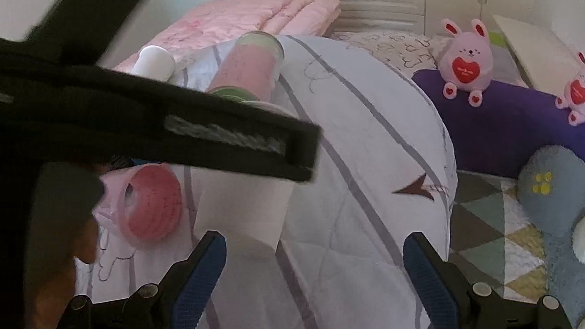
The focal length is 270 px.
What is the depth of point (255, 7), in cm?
119.0
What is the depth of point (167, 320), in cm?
6.0
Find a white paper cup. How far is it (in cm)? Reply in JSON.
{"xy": [246, 208], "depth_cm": 14.6}
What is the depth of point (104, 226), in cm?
17.4
